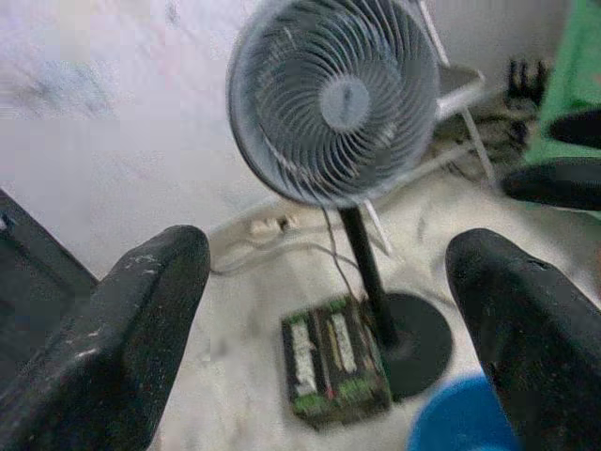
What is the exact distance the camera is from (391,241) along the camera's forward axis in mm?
1156

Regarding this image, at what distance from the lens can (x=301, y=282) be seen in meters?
1.152

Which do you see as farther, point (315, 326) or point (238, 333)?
point (238, 333)

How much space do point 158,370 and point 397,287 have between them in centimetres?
101.3

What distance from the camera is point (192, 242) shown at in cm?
8.9

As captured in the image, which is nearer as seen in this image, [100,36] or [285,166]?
[285,166]

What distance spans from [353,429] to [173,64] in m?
1.027

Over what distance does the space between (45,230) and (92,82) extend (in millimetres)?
482

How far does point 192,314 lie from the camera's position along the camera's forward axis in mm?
93

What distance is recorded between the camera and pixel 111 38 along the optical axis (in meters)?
0.975

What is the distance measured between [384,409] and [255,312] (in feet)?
1.511

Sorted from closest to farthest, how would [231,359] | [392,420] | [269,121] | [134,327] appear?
1. [134,327]
2. [269,121]
3. [392,420]
4. [231,359]

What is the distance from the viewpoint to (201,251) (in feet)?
0.315

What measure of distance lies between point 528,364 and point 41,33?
1.191m

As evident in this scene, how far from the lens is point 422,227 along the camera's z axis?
1160mm

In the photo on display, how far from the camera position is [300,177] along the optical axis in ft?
1.554

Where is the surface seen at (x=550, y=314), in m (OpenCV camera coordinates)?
(0.041, 0.015, 0.063)

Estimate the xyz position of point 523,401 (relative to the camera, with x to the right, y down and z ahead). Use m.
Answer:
(0.041, 0.033, 0.070)

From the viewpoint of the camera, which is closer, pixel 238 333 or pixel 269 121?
pixel 269 121

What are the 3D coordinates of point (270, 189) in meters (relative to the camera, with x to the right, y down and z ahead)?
(-0.040, -0.042, 0.473)

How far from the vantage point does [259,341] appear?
1046 mm

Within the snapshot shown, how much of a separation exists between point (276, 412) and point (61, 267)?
30.59 inches

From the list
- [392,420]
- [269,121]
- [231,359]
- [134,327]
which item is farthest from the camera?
[231,359]
